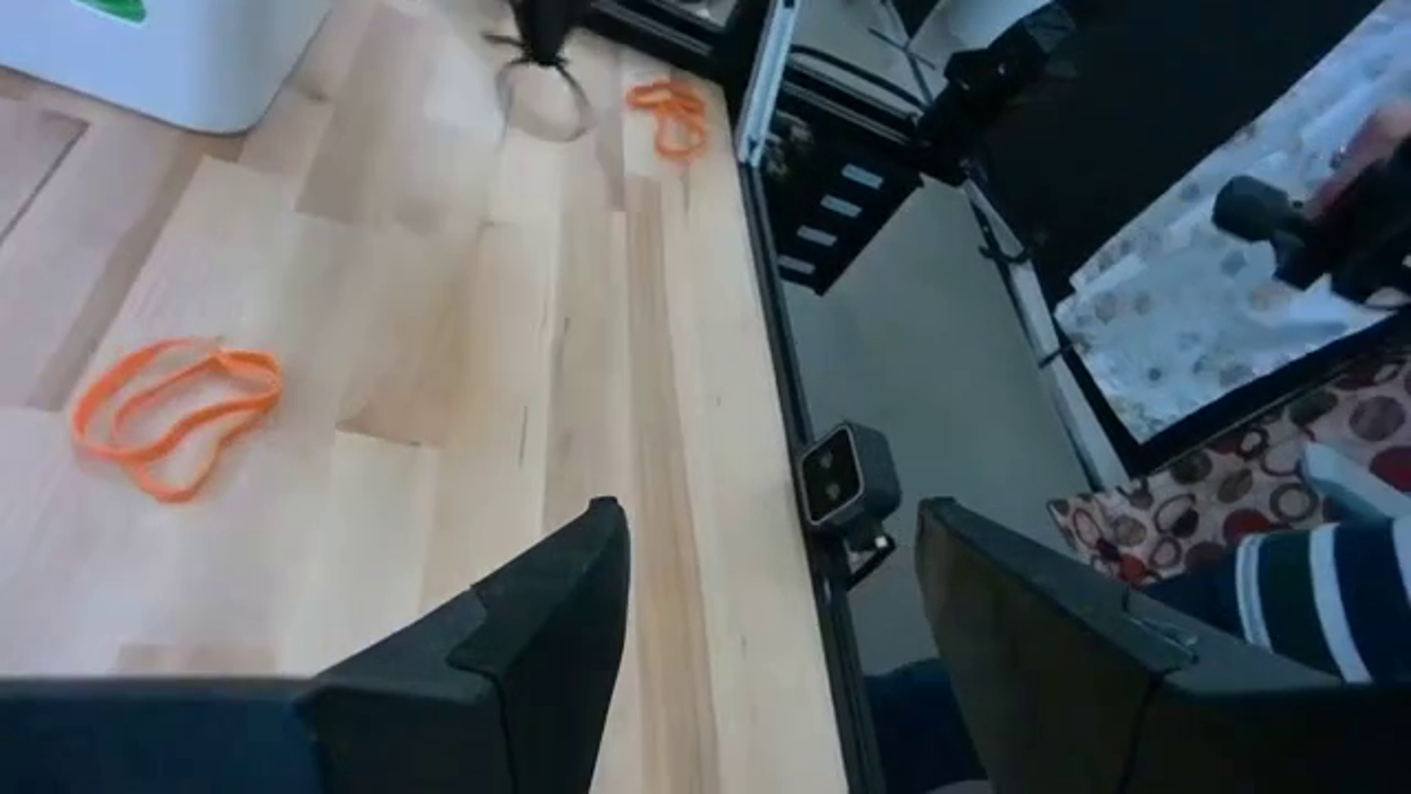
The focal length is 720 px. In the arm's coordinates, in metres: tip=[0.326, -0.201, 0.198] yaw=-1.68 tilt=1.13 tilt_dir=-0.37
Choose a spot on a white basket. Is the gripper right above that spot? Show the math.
White basket: at (192, 65)
Where the gripper would land: below the picture
Offset right in the picture ≈ -0.196 m
Offset up in the picture ≈ 0.270 m
Picture right, in the arm's axes = (cos(yaw), sin(yaw)) = (cos(-1.68), sin(-1.68)) = (-0.109, -0.994)
Picture up, in the arm's axes = (-sin(yaw), cos(yaw)) = (0.994, -0.109)
Move = offset right × picture right + offset up × picture up = -0.196 × (-0.109, -0.994) + 0.270 × (0.994, -0.109) = (0.290, 0.165) m
Goal = tip + move = (0.326, -0.201) + (0.290, 0.165) = (0.616, -0.036) m
Length of the move = √(0.290² + 0.165²) = 0.334 m
Lined up (within 0.02 m)? 0.334 ≥ 0.02, so no
